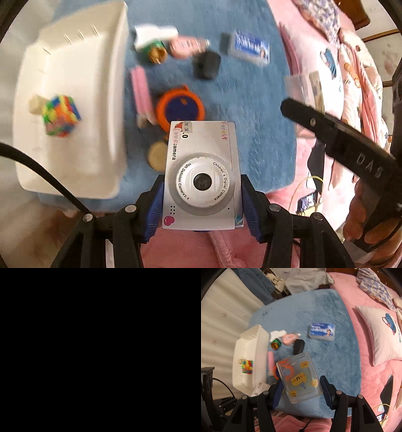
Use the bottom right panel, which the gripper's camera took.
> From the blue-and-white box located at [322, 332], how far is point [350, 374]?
17.6 cm
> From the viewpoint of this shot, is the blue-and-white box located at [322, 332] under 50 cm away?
Yes
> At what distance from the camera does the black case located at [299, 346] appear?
27.6 cm
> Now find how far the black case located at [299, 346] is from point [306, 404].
21.6 cm
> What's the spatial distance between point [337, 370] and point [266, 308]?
57.5 cm
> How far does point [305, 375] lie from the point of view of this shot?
9.4 cm
